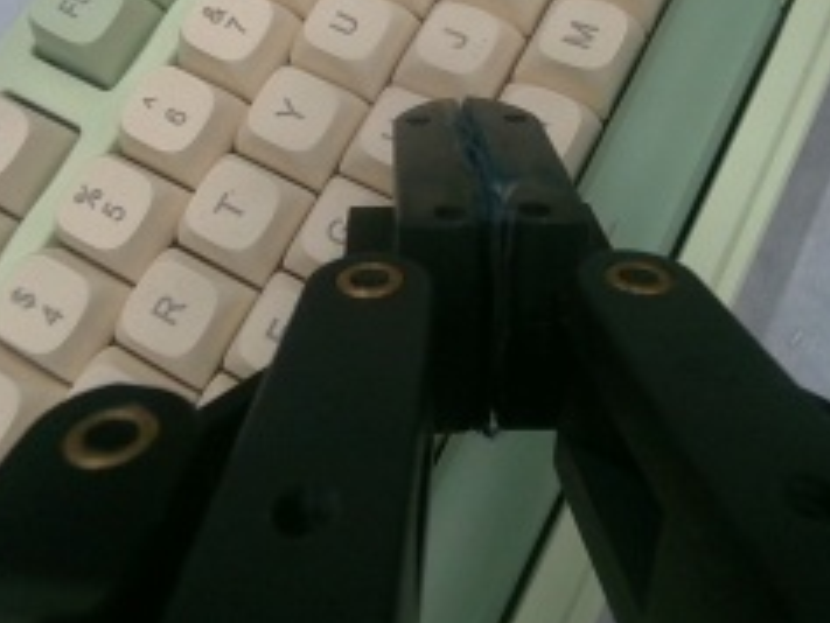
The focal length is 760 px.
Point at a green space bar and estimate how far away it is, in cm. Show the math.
Location: (653, 155)
Endpoints: (629, 87), (727, 132)
Size in pixels = √((727 - 629)² + (132 - 87)²) = 108 px
Real size ≈ 1.7 cm
Distance = focal length · real size / size in pixels = 760 · 1.7 / 108 = 12.0 cm
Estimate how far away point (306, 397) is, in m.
0.062
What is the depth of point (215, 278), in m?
0.122
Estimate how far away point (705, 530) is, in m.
0.054
